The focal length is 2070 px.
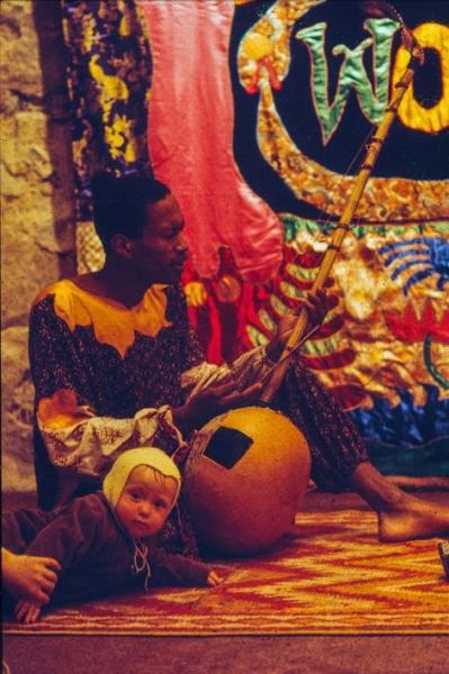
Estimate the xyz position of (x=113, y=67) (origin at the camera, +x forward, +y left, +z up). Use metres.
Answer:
(8.90, 0.48, 1.16)

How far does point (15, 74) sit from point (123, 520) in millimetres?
3666

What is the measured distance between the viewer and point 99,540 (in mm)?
5903

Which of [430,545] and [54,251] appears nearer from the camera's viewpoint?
[430,545]

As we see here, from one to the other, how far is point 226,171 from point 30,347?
93.0 inches

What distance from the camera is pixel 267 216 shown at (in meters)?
8.74

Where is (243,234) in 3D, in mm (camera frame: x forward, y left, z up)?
(8791, -81, 437)

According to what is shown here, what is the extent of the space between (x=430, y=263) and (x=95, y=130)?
161 centimetres

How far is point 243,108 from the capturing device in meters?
8.75

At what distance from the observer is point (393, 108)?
23.8 feet

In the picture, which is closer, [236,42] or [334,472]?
[334,472]

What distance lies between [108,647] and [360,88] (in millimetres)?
3756

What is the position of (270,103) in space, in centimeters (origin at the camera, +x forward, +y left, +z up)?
(869, -19, 98)

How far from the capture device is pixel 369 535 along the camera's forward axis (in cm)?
718

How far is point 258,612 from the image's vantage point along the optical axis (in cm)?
566

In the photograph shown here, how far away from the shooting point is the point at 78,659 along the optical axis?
16.8ft

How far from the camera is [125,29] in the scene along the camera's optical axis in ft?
29.0

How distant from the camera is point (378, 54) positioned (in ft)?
27.4

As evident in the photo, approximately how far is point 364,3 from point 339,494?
6.54ft

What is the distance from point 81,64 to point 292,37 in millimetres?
978

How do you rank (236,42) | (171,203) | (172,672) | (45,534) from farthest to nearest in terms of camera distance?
(236,42) → (171,203) → (45,534) → (172,672)

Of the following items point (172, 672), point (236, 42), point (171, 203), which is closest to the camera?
point (172, 672)

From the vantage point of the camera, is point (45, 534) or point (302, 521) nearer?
point (45, 534)
